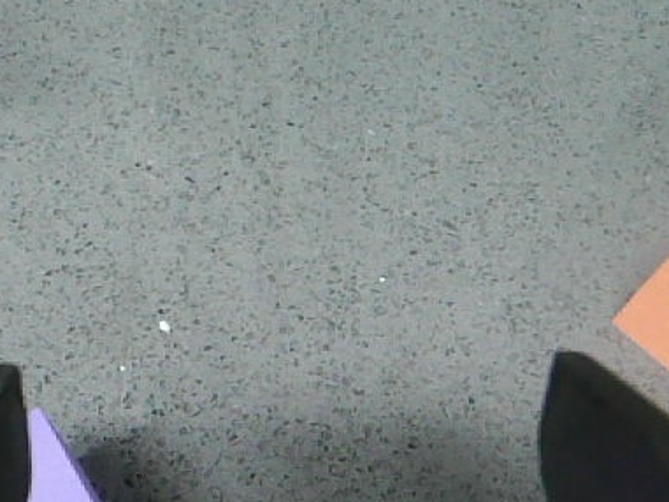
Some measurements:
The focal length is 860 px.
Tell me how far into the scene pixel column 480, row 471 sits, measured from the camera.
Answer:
Approx. 305 millimetres.
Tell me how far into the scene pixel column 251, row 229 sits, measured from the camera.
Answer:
Approx. 338 millimetres.
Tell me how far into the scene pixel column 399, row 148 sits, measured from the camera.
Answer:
Approx. 360 millimetres.
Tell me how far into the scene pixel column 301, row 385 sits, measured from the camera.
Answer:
Approx. 312 millimetres.
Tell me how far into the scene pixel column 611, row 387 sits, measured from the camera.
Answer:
Approx. 99 millimetres.
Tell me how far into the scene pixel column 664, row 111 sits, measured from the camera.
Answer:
Approx. 380 millimetres.
